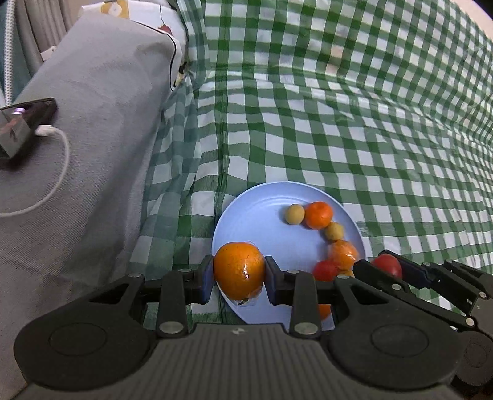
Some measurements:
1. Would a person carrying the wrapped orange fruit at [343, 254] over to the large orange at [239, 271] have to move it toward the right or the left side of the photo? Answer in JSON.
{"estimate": "left"}
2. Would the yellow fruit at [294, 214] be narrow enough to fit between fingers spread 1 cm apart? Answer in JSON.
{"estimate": false}
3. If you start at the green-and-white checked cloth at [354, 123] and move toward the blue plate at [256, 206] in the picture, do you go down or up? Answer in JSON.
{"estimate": "down"}
